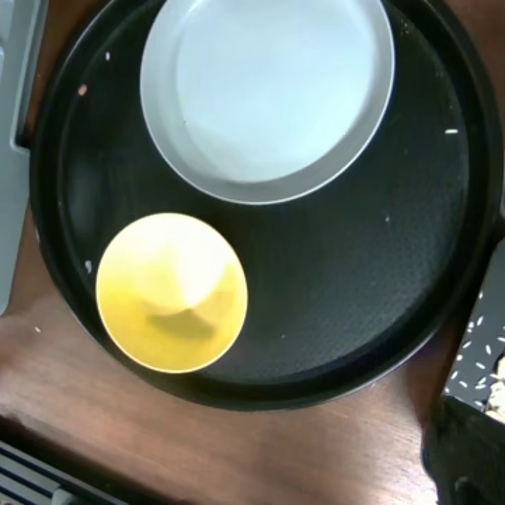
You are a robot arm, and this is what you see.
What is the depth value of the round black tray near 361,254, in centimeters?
34.7
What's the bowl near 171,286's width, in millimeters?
114
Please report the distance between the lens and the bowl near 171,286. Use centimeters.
38.7
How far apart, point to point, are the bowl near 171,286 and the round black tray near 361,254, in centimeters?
15.5
